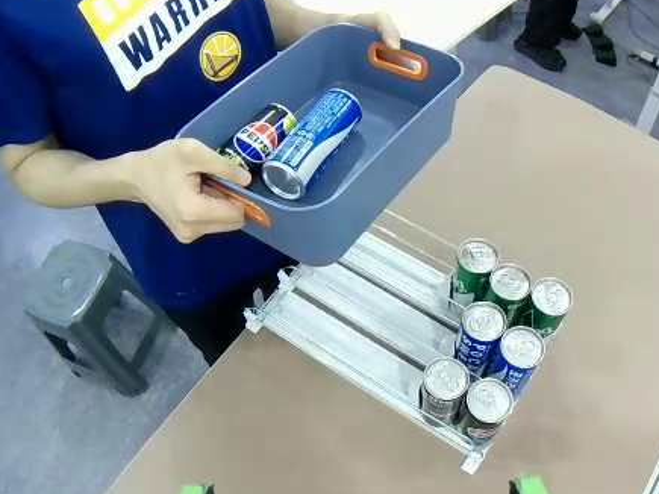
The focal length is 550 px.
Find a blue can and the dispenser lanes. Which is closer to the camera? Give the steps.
Blue can: pixel (312, 118), depth: about 54.0 cm
Dispenser lanes: pixel (347, 308), depth: about 78.3 cm
Depths: 54.0 < 78.3
Closer: blue can
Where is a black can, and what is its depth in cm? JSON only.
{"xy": [265, 131], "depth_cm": 53.5}
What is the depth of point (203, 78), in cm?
56.6
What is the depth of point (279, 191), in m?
0.54
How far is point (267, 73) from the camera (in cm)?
54.2
